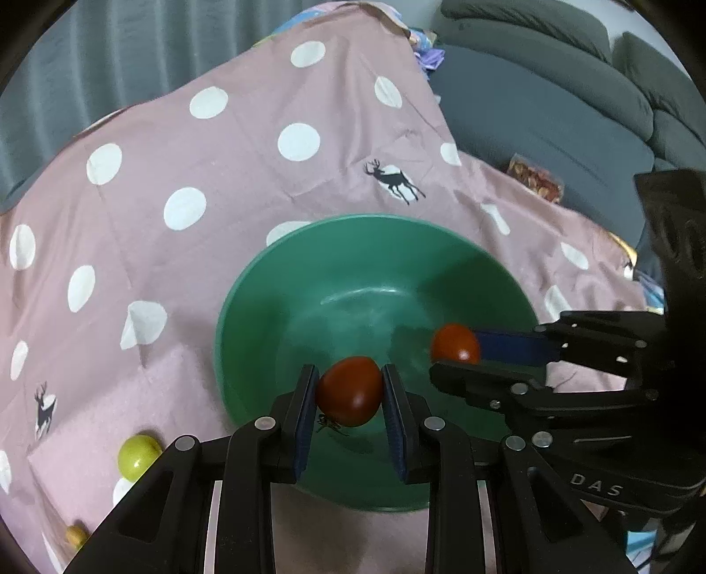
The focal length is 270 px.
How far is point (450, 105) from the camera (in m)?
0.45
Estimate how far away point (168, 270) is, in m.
0.27
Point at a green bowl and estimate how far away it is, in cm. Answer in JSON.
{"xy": [371, 285], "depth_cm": 25.1}
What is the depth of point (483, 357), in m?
0.14
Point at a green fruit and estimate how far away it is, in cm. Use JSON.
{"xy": [140, 451], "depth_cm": 13.3}
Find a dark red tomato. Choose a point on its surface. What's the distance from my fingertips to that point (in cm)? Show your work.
Where the fingertips would meet: pixel (349, 372), depth ≈ 13.1 cm
Dark red tomato: pixel (349, 391), depth ≈ 10.2 cm
Ahead = object depth - fingertip depth = 10.2 - 13.1 = -2.9 cm
Right of the fingertips ≈ 0.0 cm
Down from the fingertips ≈ 0.0 cm
Straight-line distance = √(ahead² + right² + down²) = √((-2.9)² + 0.0² + 0.0²) = 2.9 cm
